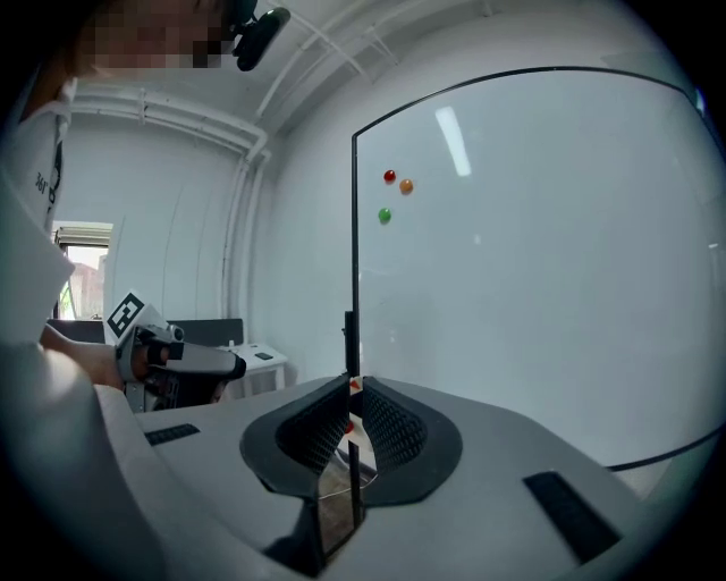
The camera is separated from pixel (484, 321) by 24 cm.
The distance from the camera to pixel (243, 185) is 143 cm.
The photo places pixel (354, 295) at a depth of 43 cm.
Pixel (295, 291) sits 127 cm from the camera.
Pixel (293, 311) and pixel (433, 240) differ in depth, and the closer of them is pixel (433, 240).
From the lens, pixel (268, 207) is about 166 cm away.
